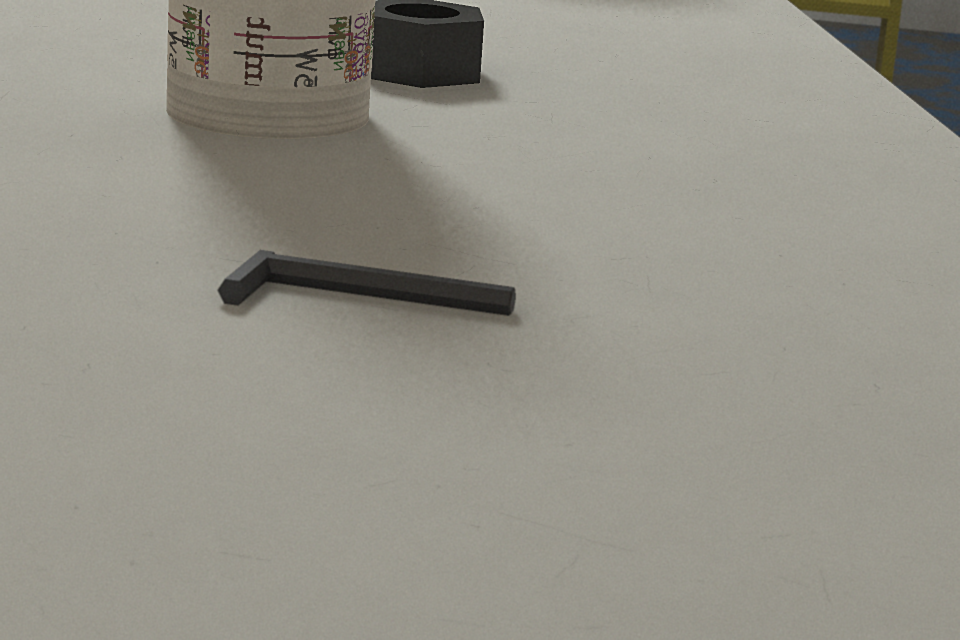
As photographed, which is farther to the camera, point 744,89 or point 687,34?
point 687,34

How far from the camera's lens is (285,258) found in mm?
511

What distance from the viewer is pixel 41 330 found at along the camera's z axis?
0.471 meters

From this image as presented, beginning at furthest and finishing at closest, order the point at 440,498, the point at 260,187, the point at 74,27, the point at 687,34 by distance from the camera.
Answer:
the point at 687,34
the point at 74,27
the point at 260,187
the point at 440,498

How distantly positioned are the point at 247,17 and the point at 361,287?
0.148 meters

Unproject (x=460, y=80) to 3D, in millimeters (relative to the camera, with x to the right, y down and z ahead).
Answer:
(-6, -76, 719)

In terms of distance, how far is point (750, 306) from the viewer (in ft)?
1.707

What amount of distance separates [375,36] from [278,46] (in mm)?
89

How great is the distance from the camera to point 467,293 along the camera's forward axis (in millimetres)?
501

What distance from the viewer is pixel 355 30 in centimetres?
64.2

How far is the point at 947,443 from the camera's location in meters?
0.445

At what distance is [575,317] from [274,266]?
6.9 centimetres

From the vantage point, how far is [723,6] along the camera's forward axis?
88.4 cm

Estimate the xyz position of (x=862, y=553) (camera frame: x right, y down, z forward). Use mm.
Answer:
(66, 41, 391)

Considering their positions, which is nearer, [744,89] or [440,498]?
[440,498]

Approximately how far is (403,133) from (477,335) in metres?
0.178

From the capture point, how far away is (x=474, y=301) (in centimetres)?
50.1

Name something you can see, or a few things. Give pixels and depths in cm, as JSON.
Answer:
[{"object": "nut", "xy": [427, 43], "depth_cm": 70.7}]
